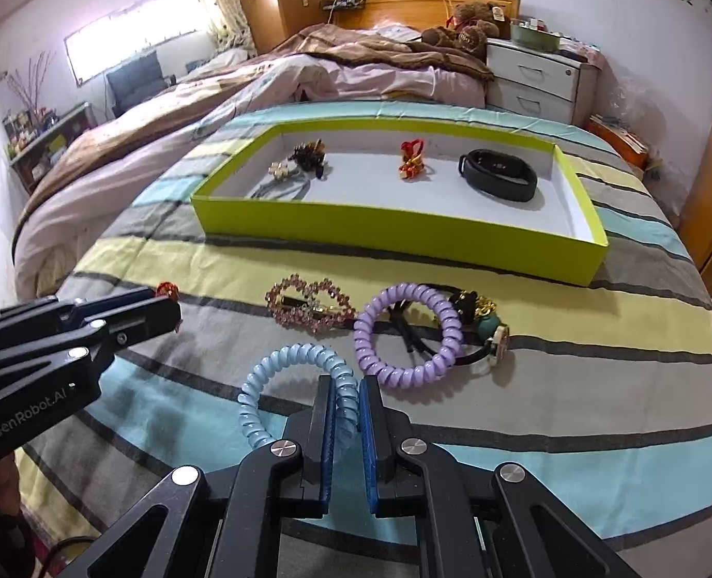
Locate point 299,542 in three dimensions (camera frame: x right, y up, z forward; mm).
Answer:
(-21, -96, 91)

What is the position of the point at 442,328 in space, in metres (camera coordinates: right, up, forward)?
(0.039, -0.017, 0.139)

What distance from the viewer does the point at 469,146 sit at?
258 mm

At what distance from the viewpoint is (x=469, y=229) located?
0.160 m

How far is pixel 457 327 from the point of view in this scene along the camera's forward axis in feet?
0.443

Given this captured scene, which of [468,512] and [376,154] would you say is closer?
[468,512]

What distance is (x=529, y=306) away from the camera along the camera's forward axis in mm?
157

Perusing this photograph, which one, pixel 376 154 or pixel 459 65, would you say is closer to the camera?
pixel 376 154

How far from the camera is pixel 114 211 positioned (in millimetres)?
522

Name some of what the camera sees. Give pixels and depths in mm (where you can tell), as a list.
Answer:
- light blue spiral hair tie [263,368]
- pink rhinestone clip [307,303]: 162 mm
- purple spiral hair tie [408,368]

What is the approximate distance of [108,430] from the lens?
0.122m

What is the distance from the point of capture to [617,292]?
0.508 ft

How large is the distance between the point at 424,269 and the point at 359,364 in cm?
7.1

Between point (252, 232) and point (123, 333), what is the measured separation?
11.9 centimetres

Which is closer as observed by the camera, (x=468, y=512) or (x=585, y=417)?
(x=468, y=512)

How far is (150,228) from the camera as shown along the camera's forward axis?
24.0 centimetres

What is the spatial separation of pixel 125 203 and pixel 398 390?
2.241 ft

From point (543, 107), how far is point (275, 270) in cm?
126.4
